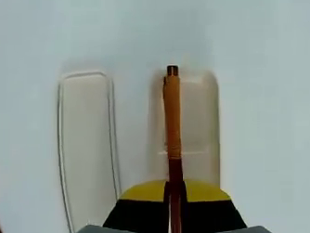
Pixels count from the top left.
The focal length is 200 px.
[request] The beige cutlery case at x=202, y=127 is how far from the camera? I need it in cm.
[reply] 16.0 cm
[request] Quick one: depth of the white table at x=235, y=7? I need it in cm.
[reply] 18.2 cm
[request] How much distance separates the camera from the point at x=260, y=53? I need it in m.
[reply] 0.172 m
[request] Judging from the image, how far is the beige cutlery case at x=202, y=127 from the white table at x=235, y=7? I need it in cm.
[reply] 14.2 cm
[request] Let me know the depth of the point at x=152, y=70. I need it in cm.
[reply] 17.1 cm
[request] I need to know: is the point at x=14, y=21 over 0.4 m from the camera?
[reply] no
